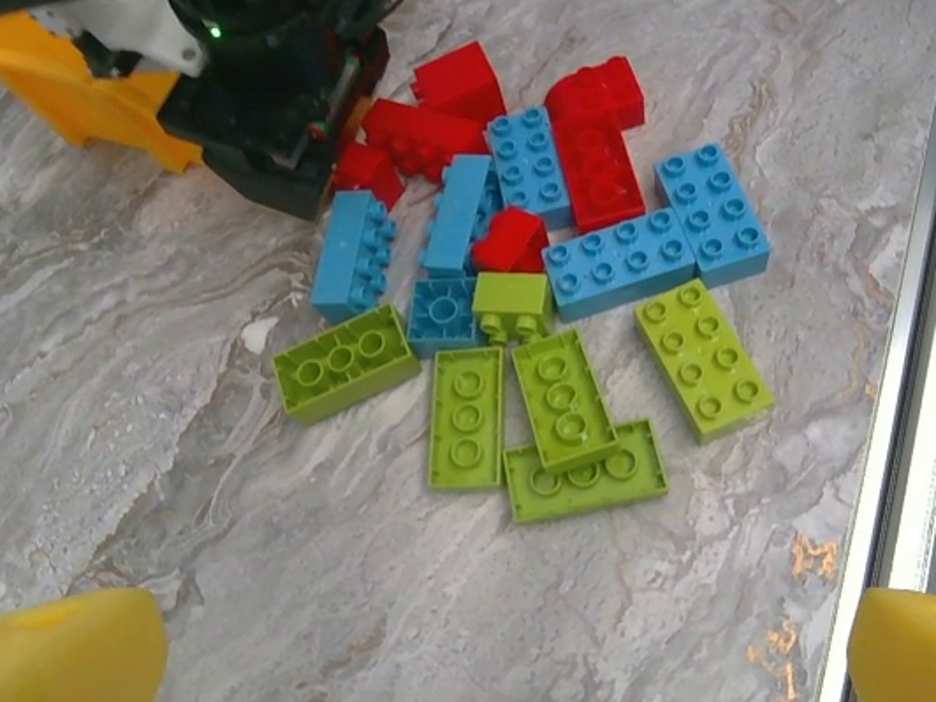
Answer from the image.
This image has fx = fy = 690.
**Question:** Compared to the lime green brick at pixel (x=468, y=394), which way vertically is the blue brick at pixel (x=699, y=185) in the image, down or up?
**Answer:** Up.

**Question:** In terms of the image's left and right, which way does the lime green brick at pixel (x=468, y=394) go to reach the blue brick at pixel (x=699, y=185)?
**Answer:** Right.

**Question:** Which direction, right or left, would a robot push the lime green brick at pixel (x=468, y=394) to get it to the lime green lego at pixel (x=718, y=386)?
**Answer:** Right.

